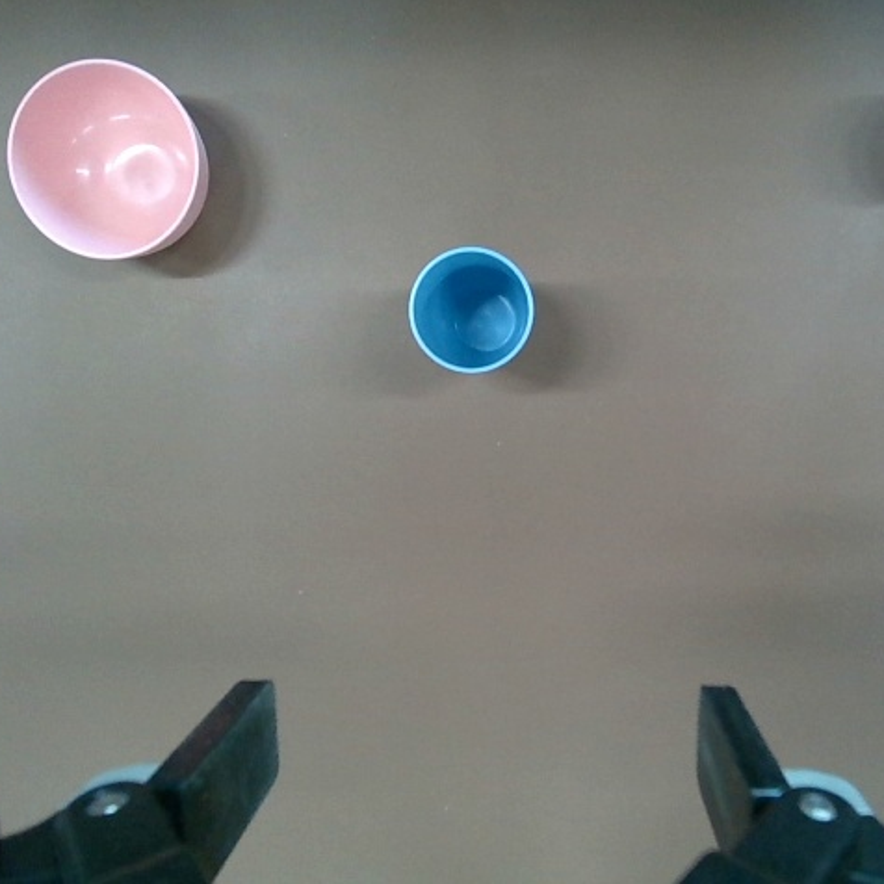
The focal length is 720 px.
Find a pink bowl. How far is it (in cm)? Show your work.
Location: (106, 160)
Endpoints: (108, 60), (108, 259)
Span in pixels = 259 - 60 = 199 px
True span ≈ 13.5 cm
Depth = focal length × true span / span in pixels = 720 × 13.5 / 199 = 48.8 cm
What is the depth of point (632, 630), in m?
0.58
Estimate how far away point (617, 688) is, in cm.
58.8
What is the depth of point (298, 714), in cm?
59.7
